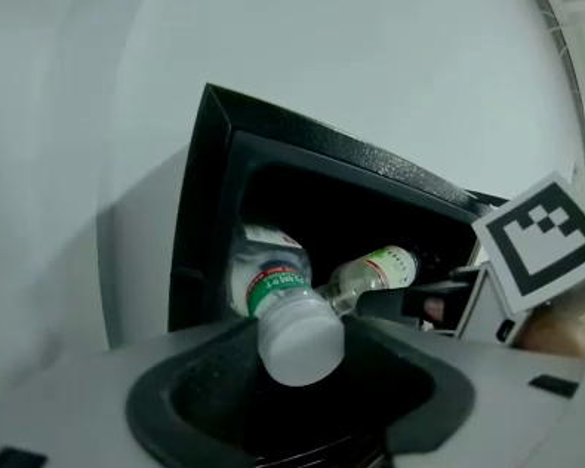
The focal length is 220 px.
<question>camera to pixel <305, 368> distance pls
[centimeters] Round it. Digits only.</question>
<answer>10</answer>
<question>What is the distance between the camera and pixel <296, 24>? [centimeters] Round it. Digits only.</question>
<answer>36</answer>
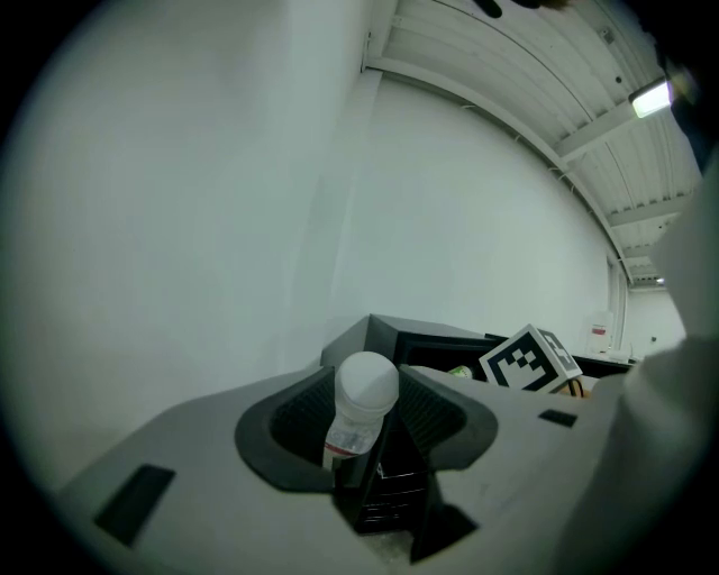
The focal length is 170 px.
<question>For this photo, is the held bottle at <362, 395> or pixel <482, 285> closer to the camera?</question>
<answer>held bottle at <362, 395></answer>
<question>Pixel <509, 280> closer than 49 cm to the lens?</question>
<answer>nope</answer>
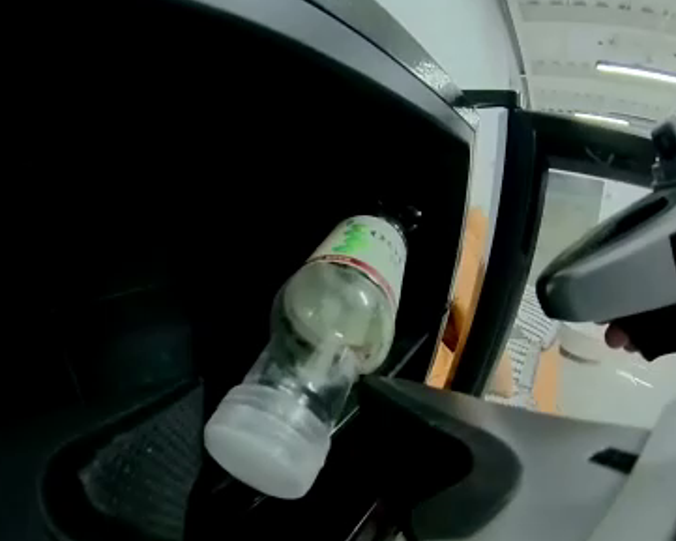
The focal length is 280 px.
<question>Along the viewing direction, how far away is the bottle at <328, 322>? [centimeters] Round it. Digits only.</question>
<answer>11</answer>
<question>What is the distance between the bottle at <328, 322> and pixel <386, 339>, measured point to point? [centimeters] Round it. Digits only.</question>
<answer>3</answer>
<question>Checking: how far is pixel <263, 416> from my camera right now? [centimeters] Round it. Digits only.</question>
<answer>8</answer>
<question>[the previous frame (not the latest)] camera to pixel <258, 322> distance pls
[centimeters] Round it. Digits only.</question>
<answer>40</answer>
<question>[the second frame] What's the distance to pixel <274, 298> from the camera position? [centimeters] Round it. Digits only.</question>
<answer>48</answer>
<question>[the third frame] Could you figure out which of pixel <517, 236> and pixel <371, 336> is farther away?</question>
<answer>pixel <517, 236></answer>
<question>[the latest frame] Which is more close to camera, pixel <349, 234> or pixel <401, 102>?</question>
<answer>pixel <401, 102></answer>
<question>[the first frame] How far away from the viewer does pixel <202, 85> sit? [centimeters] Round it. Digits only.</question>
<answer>36</answer>
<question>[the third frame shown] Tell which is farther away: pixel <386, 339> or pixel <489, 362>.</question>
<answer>pixel <489, 362></answer>
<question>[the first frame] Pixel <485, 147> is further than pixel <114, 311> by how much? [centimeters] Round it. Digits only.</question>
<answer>25</answer>
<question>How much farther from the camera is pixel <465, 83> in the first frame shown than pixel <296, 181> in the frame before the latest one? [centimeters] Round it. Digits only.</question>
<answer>11</answer>
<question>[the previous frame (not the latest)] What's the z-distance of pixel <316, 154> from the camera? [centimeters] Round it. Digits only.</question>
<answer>56</answer>
